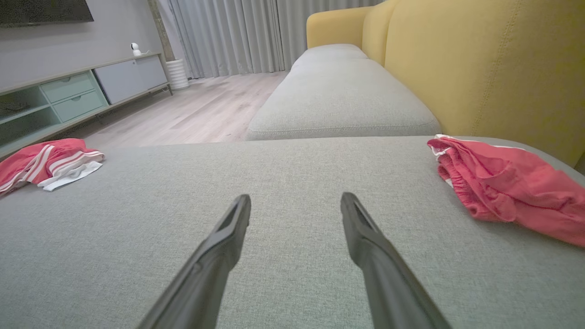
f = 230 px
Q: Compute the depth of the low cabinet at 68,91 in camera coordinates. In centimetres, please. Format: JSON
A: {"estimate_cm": 169.0}
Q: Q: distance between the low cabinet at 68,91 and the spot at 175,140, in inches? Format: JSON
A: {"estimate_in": 40.9}
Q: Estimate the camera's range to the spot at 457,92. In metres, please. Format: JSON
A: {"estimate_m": 0.555}
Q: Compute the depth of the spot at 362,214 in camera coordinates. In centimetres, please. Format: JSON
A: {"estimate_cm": 9.2}
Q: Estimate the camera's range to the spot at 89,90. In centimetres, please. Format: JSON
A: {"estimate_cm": 184.5}
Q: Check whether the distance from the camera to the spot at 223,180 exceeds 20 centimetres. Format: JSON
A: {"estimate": true}
